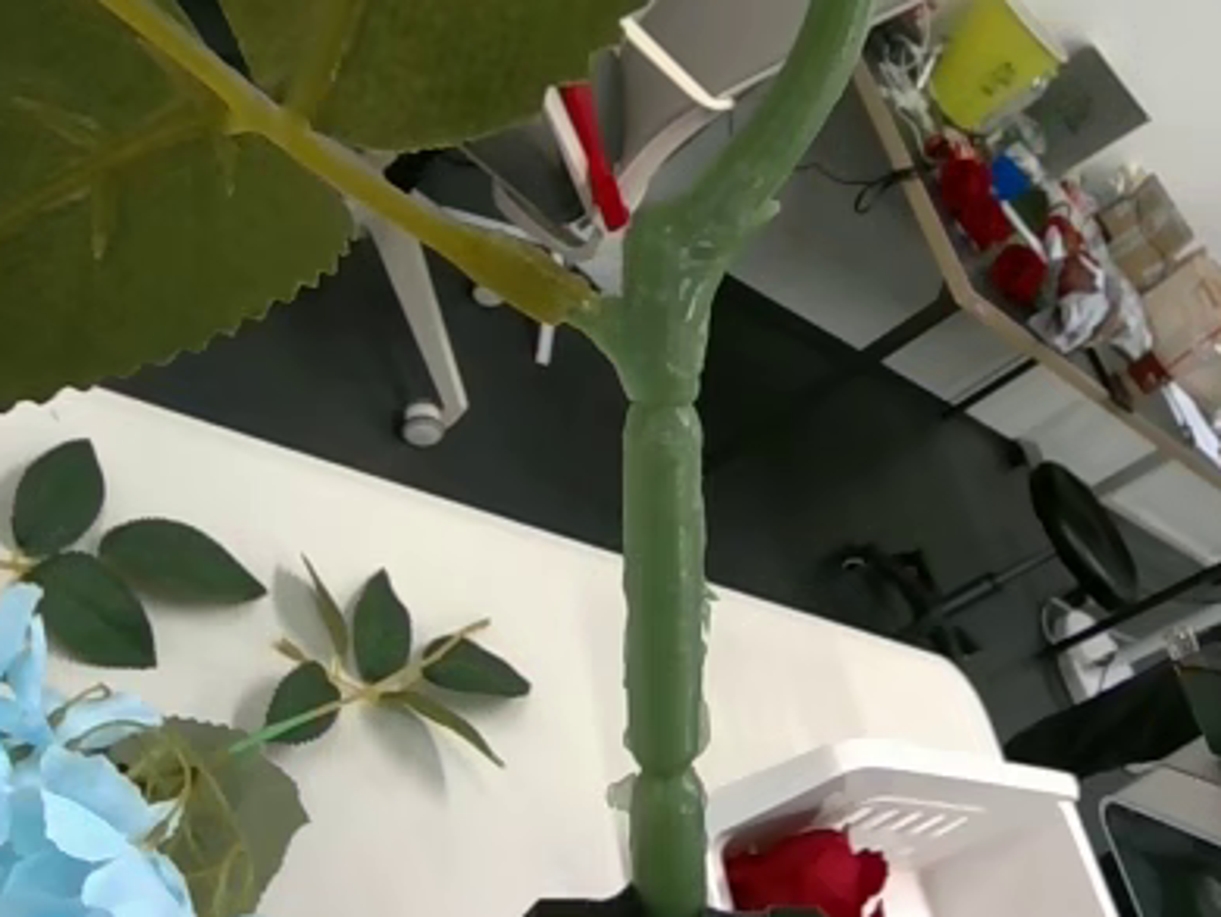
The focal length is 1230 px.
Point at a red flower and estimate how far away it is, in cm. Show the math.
Location: (824, 871)
Edge pixels: (754, 852), (880, 915)
Size in pixels = √((880 - 754)² + (915 - 852)²) = 141 px
Actual size ≈ 6.7 cm
Distance from the camera = focal length · actual size / size in pixels = 1230 · 6.7 / 141 = 58.4 cm
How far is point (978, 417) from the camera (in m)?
3.866
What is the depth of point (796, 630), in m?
0.844
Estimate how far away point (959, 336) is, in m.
3.476
